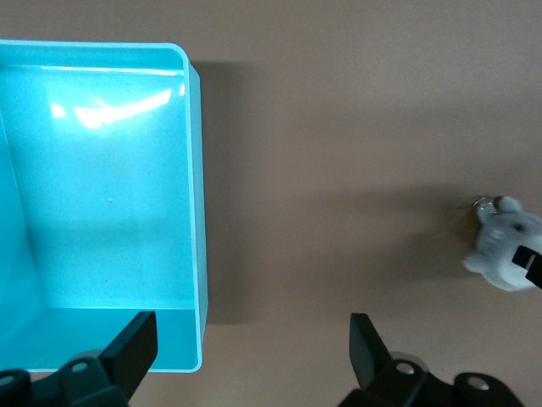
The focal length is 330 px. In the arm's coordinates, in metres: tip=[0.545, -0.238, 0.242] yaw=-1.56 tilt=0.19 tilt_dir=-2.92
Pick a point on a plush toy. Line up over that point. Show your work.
Plush toy: pixel (509, 228)
Where the gripper would land: (256, 204)
Error right in the image: about 0.287 m
Error up in the image: about -0.024 m
Image right, in the arm's axes = (cos(yaw), sin(yaw)) = (cos(-1.56), sin(-1.56)) = (0.011, -1.000)
Image up, in the arm's axes = (-sin(yaw), cos(yaw)) = (1.000, 0.011)
Move = error right * image right + error up * image up = 0.287 * (0.011, -1.000) + (-0.024) * (1.000, 0.011) = (-0.021, -0.287) m
New position = tip + move = (0.545, -0.238) + (-0.021, -0.287) = (0.524, -0.525) m
Distance to move = sqrt((-0.021)^2 + (-0.287)^2) = 0.288 m
Lined up before moving (within 0.02 m)? 0.288 >= 0.02, so no
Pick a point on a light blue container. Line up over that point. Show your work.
Light blue container: pixel (102, 220)
Where the gripper would land: (256, 204)
Error right in the image: about -0.189 m
Error up in the image: about -0.014 m
Image right, in the arm's axes = (cos(yaw), sin(yaw)) = (cos(-1.56), sin(-1.56)) = (0.011, -1.000)
Image up, in the arm's axes = (-sin(yaw), cos(yaw)) = (1.000, 0.011)
Move = error right * image right + error up * image up = -0.189 * (0.011, -1.000) + (-0.014) * (1.000, 0.011) = (-0.016, 0.189) m
New position = tip + move = (0.545, -0.238) + (-0.016, 0.189) = (0.529, -0.049) m
Distance to move = sqrt((-0.016)^2 + 0.189^2) = 0.190 m
Lined up before moving (within 0.02 m)? 0.190 >= 0.02, so no
